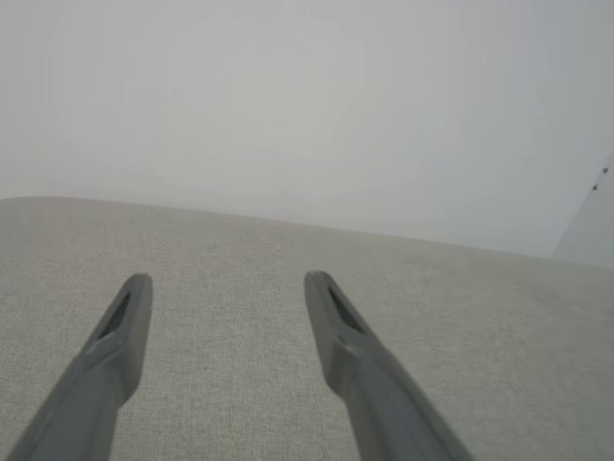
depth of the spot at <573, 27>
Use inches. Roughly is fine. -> 27 in
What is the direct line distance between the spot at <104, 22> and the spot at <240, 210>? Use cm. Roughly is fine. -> 37 cm
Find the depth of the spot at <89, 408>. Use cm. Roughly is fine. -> 6 cm
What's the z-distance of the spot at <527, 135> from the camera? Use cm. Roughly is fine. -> 75 cm
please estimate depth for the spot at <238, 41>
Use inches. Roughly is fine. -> 22 in
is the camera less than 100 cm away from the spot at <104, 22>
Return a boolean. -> True
